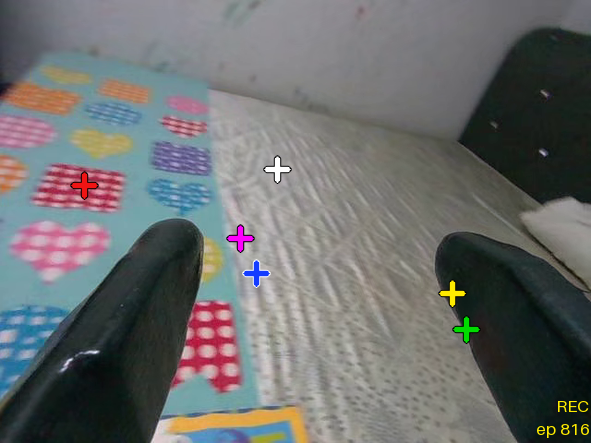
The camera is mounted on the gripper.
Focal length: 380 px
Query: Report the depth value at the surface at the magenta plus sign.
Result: 69.3 centimeters.
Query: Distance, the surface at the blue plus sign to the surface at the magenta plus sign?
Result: I get 9.2 centimeters.
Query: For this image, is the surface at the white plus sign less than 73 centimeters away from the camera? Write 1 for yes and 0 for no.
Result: 0
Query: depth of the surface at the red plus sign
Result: Close to 68.0 centimeters.
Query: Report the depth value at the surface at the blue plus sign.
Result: The camera is 62.9 centimeters from the surface at the blue plus sign.
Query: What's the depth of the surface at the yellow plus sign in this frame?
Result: It's 9.7 centimeters away.
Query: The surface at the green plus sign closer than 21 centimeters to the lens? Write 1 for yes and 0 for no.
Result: 1
